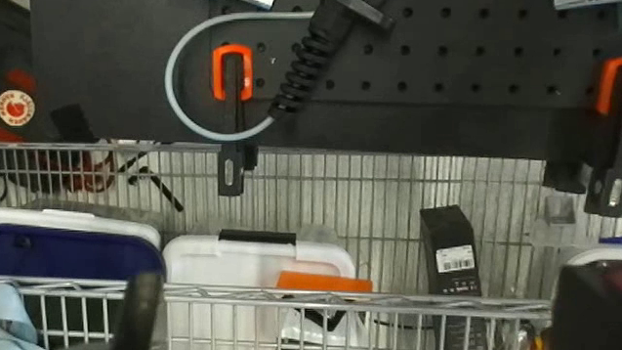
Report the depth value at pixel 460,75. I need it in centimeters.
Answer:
approximately 54.2 cm
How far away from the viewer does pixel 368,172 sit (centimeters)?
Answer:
approximately 127.3 cm
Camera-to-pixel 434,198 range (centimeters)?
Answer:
approximately 128.0 cm
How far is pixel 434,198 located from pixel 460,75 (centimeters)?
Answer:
approximately 75.3 cm
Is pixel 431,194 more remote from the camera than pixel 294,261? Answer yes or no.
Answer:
yes
